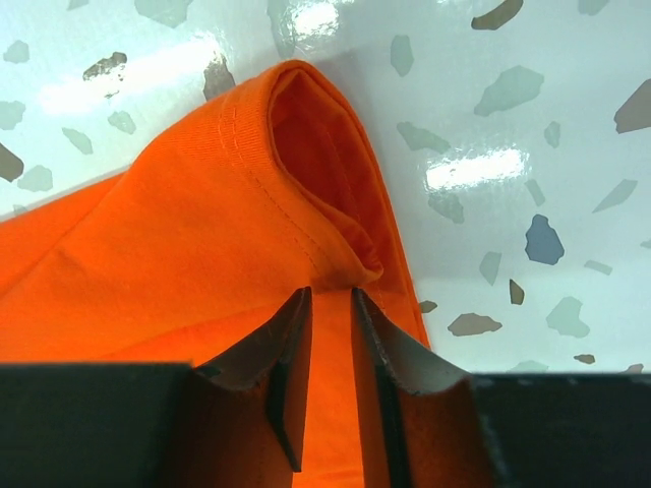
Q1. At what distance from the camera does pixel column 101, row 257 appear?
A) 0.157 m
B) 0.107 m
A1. A)

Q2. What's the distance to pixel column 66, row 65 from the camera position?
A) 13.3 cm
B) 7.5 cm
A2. A)

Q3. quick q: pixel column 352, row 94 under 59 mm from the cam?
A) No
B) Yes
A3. A)

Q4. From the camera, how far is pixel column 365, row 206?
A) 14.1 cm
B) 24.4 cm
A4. A)

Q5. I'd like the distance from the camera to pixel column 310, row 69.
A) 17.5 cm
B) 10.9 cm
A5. B)

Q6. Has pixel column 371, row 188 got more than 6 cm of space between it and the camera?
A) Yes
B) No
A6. A)

